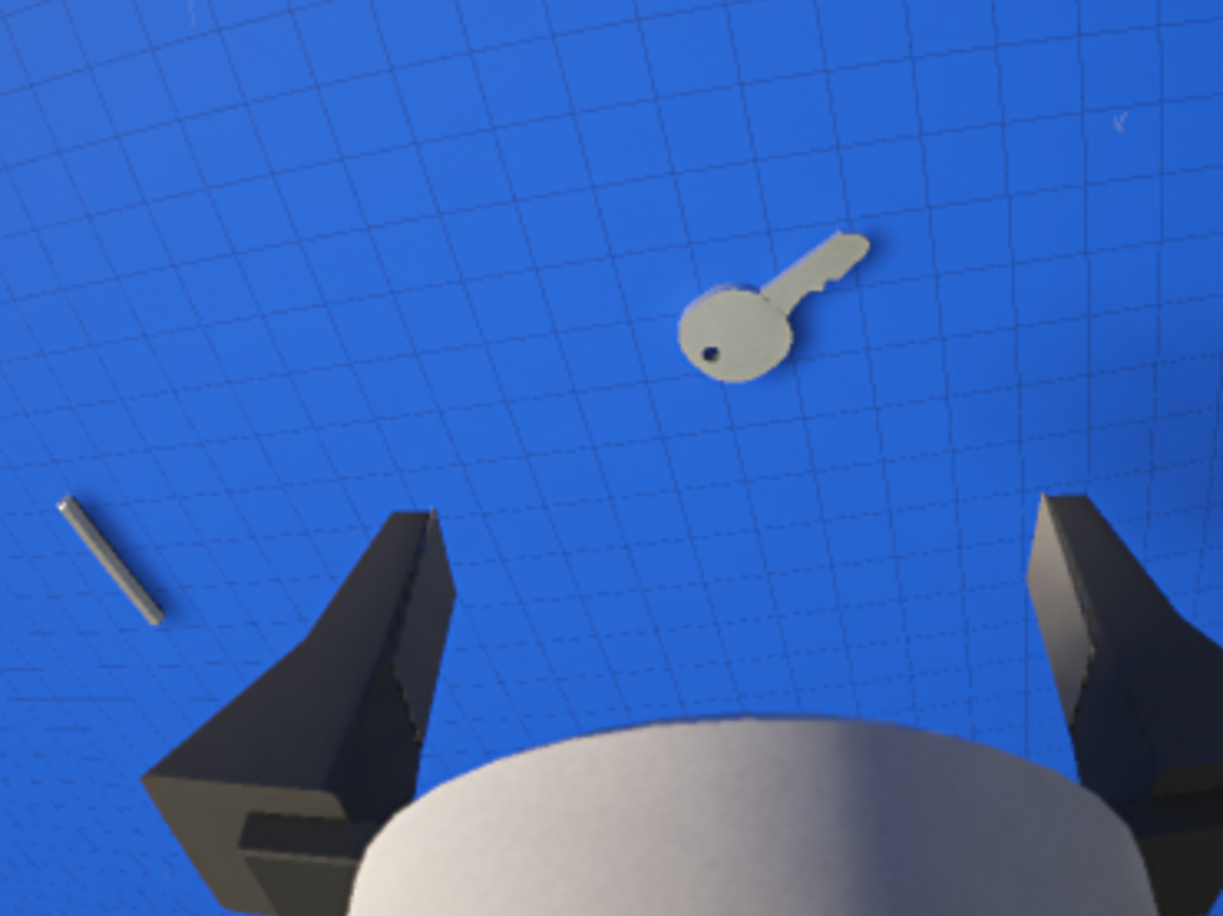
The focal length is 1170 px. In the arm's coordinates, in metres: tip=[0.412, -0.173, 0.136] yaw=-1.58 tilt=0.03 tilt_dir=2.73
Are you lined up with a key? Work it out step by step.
Key: at (761, 312)
Spot straight below the gripper: (738, 259)
Offset right in the image ≈ 0.005 m
Offset up in the image ≈ -0.011 m
Image right, in the arm's axes = (cos(yaw), sin(yaw)) = (cos(-1.58), sin(-1.58)) = (-0.009, -1.000)
Image up, in the arm's axes = (-sin(yaw), cos(yaw)) = (1.000, -0.009)
Move = offset right × image right + offset up × image up = 0.005 × (-0.009, -1.000) + (-0.011) × (1.000, -0.009) = (-0.011, -0.005) m
Target = tip + move = (0.412, -0.173) + (-0.011, -0.005) = (0.401, -0.178) m
Length of the move = √((-0.011)² + (-0.005)²) = 0.012 m
Lined up (within 0.02 m)? 0.012 < 0.02, so yes
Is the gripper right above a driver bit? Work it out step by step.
Driver bit: at (110, 560)
Spot straight below the gripper: (738, 259)
Offset right in the image ≈ -0.170 m
Offset up in the image ≈ -0.087 m
Image right, in the arm's axes = (cos(yaw), sin(yaw)) = (cos(-1.58), sin(-1.58)) = (-0.009, -1.000)
Image up, in the arm's axes = (-sin(yaw), cos(yaw)) = (1.000, -0.009)
Move = offset right × image right + offset up × image up = -0.170 × (-0.009, -1.000) + (-0.087) × (1.000, -0.009) = (-0.085, 0.171) m
Target = tip + move = (0.412, -0.173) + (-0.085, 0.171) = (0.327, -0.002) m
Length of the move = √((-0.085)² + 0.171²) = 0.191 m
Lined up (within 0.02 m)? 0.191 ≥ 0.02, so no
